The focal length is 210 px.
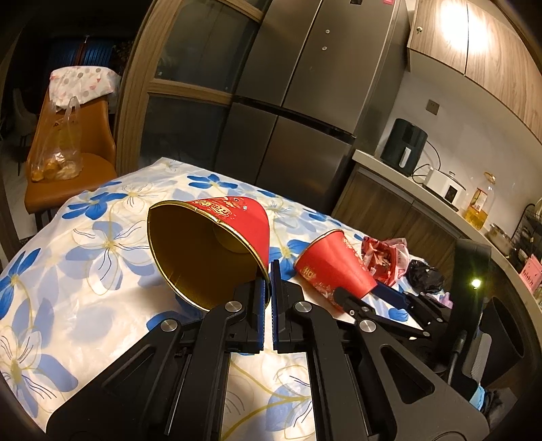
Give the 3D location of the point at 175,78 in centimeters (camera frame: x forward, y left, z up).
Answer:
(77.4, 45.6, 67.6)

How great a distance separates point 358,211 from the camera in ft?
2.928

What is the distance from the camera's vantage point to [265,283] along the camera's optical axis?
10.1 centimetres

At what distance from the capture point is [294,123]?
0.841 m

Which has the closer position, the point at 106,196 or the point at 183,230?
the point at 183,230

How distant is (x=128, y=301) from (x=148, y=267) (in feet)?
0.148

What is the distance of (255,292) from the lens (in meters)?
0.091

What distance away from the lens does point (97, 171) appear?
61.2 centimetres

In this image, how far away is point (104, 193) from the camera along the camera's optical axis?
0.813ft

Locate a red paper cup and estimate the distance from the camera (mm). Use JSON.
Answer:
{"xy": [210, 244], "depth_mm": 163}

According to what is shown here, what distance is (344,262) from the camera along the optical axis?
21.1 cm

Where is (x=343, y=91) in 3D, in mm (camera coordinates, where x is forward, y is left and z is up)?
(677, -298, 499)

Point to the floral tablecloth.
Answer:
(85, 271)

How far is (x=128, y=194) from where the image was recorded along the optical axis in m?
0.258

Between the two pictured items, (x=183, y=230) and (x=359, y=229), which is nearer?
(x=183, y=230)

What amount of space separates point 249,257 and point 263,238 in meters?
0.049

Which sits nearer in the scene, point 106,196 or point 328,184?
point 106,196

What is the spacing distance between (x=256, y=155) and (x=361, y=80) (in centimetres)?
61.4

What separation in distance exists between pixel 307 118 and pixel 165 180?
0.685m
